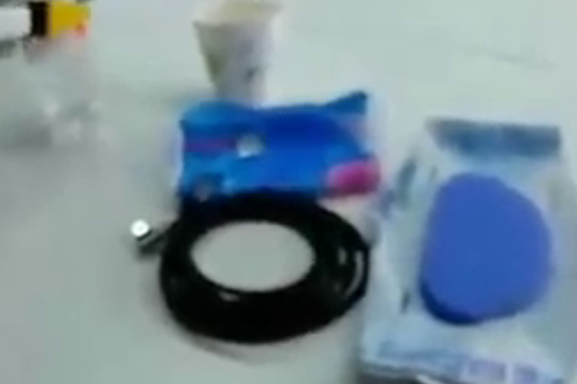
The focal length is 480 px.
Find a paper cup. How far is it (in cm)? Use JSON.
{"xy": [239, 28], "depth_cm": 34.4}
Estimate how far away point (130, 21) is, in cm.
65.6
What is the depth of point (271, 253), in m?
0.269
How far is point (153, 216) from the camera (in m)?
0.309
